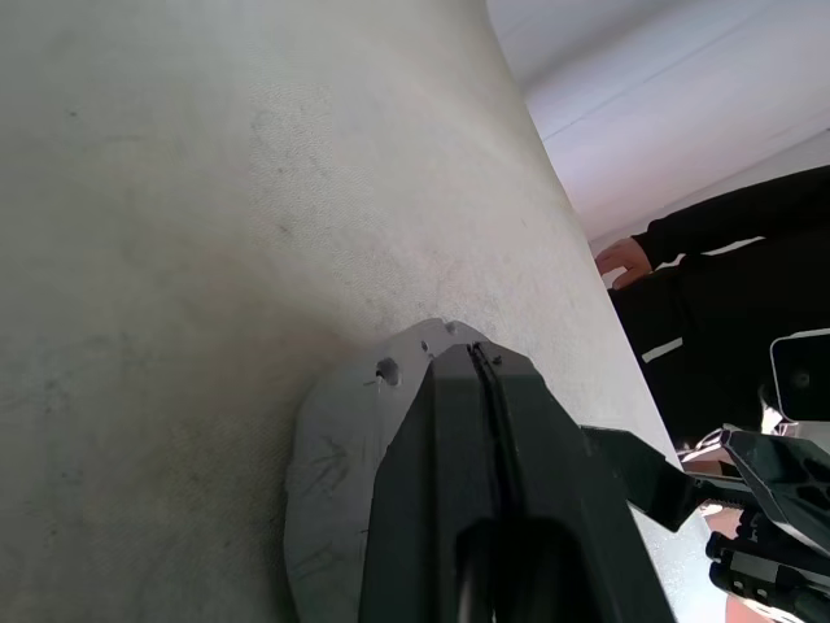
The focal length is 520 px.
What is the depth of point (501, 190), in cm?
36.9
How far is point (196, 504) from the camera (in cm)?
9.6
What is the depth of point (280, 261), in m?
0.145
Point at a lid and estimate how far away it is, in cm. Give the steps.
Position in the image: (340, 448)
Edge pixels: (292, 592), (416, 325)
Size in pixels = sqrt((416 - 292)^2 + (592 - 325)^2) = 294 px
Physical size ≈ 6.3 cm
Depth = focal length * physical size / size in pixels = 520 * 6.3 / 294 = 11.1 cm
